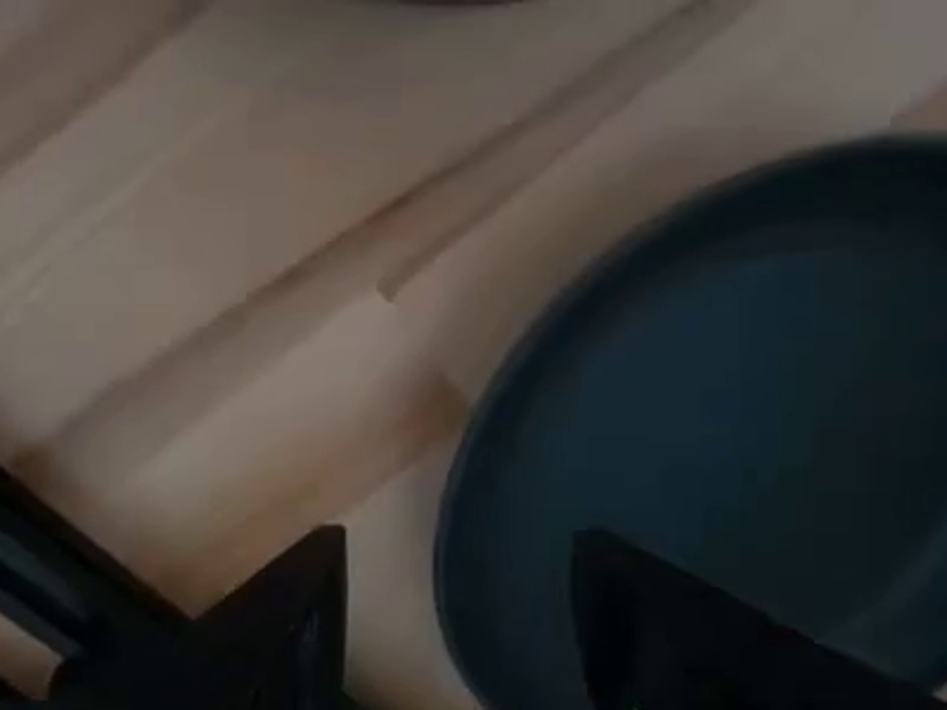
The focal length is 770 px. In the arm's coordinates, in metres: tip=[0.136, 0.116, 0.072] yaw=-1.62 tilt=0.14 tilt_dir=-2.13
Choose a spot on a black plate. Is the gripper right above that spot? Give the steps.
Black plate: at (820, 394)
Going straight down, the gripper lands at: (399, 362)
Error right in the image: about 0.115 m
Error up in the image: about -0.012 m
Image right, in the arm's axes = (cos(yaw), sin(yaw)) = (cos(-1.62), sin(-1.62)) = (-0.049, -0.999)
Image up, in the arm's axes = (-sin(yaw), cos(yaw)) = (0.999, -0.049)
Move = error right * image right + error up * image up = 0.115 * (-0.049, -0.999) + (-0.012) * (0.999, -0.049) = (-0.018, -0.114) m
Target = tip + move = (0.136, 0.116) + (-0.018, -0.114) = (0.118, 0.002) m
Length of the move = sqrt((-0.018)^2 + (-0.114)^2) = 0.115 m
Lined up (within 0.02 m)? 0.115 >= 0.02, so no
